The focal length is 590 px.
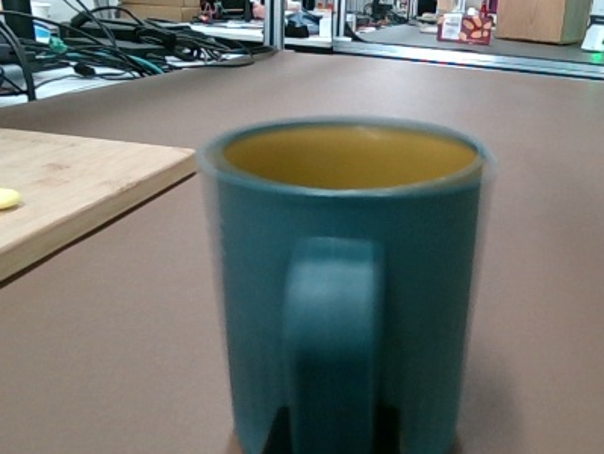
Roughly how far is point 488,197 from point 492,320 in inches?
7.26

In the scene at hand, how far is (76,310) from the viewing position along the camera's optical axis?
264 mm

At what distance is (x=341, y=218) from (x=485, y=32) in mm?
2305

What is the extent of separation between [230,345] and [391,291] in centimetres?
5.2

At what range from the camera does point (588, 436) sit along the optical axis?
0.615 feet

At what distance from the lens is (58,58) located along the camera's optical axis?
0.932 meters

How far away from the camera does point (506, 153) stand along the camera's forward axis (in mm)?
572

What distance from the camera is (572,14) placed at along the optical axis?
96.74 inches

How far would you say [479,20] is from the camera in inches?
87.22

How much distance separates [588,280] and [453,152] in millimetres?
171

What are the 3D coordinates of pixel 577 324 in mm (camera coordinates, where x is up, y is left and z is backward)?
(-45, -127, -258)

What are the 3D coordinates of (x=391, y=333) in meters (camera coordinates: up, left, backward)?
(-0.026, -0.022, -0.144)

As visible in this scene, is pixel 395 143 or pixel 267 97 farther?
pixel 267 97

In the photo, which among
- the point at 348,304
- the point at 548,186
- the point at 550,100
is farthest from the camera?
the point at 550,100

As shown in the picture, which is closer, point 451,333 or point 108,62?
point 451,333

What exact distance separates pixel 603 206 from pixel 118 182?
34.7 cm

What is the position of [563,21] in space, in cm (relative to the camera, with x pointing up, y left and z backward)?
(90.5, -115.1, -244.5)

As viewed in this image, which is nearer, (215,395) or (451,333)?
(451,333)

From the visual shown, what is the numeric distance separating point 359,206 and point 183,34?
1.302 meters

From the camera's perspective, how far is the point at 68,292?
28.1 centimetres

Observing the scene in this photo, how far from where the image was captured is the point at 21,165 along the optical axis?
42.0 centimetres

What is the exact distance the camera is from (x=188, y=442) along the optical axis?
0.606ft

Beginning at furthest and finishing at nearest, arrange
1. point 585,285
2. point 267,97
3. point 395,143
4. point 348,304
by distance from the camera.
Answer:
point 267,97
point 585,285
point 395,143
point 348,304
